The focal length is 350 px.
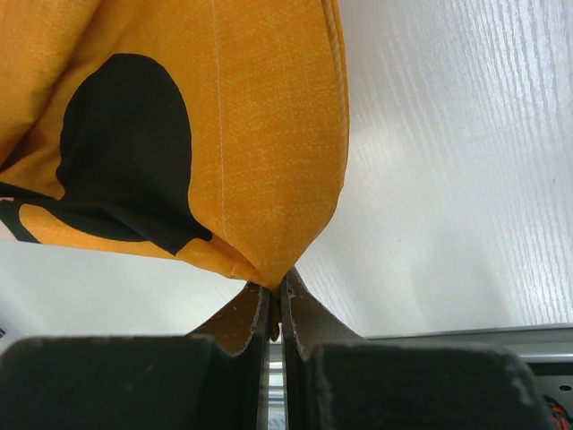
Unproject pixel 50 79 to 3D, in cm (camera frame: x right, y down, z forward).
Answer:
(-13.6, -8.0, 19.9)

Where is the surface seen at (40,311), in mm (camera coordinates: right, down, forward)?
(-303, 115, 427)

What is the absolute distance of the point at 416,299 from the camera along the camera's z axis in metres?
0.252

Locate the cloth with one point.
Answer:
(225, 134)

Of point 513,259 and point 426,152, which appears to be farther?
point 513,259

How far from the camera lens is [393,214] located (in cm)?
21.6

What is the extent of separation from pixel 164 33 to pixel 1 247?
32.9 centimetres

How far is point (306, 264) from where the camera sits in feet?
0.851

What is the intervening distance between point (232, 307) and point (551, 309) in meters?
0.232

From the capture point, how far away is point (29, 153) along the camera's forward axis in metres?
0.232

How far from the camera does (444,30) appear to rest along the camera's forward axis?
0.154m

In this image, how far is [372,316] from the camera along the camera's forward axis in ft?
0.901

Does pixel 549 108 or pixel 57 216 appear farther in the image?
pixel 57 216

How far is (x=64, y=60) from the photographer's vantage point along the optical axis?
0.192m

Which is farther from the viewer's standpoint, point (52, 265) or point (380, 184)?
point (52, 265)

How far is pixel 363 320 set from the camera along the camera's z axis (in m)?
0.280

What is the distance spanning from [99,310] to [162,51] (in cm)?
31.5

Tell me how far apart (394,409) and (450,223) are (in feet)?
0.658
